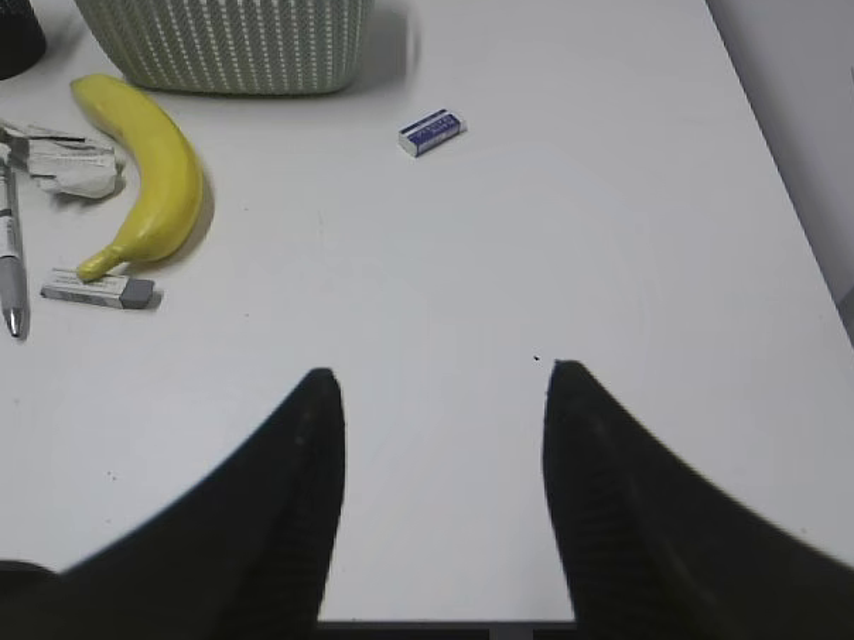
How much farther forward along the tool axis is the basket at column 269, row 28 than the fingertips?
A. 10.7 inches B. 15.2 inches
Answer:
B. 15.2 inches
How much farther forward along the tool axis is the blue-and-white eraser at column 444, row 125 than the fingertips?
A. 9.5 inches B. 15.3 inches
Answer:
B. 15.3 inches
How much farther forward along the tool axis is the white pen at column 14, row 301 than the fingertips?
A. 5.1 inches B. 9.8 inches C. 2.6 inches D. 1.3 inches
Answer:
B. 9.8 inches
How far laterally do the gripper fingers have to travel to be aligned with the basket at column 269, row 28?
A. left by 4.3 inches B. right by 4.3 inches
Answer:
A. left by 4.3 inches
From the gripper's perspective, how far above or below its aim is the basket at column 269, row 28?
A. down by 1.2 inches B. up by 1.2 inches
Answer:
B. up by 1.2 inches
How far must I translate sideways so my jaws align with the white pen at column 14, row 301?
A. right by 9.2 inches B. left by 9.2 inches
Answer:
B. left by 9.2 inches
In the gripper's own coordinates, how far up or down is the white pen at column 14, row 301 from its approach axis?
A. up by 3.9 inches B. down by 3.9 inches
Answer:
B. down by 3.9 inches
